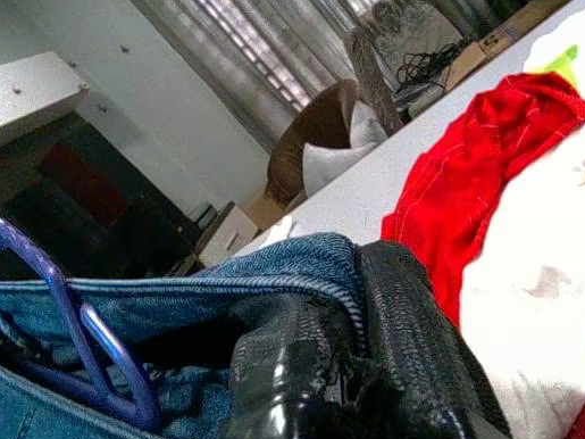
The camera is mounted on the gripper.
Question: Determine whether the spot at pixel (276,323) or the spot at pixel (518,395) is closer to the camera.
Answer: Closer: the spot at pixel (276,323)

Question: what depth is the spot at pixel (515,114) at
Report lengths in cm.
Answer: Approximately 36.2 centimetres.

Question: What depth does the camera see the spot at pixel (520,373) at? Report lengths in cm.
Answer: 22.1 centimetres, roughly.

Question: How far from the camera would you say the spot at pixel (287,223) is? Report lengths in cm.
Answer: About 93.5 centimetres from the camera.

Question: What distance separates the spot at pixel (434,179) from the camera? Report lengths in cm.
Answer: Somewhere near 37.5 centimetres.

